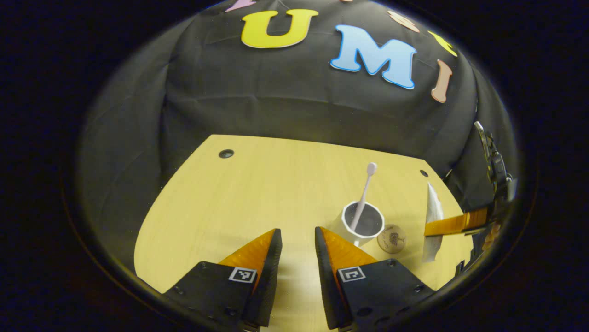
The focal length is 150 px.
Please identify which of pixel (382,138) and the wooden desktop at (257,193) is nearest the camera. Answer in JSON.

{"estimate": "wooden desktop at (257,193)"}

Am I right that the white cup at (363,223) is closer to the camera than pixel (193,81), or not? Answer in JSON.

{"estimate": true}

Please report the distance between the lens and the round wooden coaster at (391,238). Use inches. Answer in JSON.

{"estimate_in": 10.7}

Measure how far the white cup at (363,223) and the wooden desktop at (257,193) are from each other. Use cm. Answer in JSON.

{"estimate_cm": 27.3}

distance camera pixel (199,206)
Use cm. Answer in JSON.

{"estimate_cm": 31.2}

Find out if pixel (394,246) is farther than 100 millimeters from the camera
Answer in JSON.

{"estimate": true}

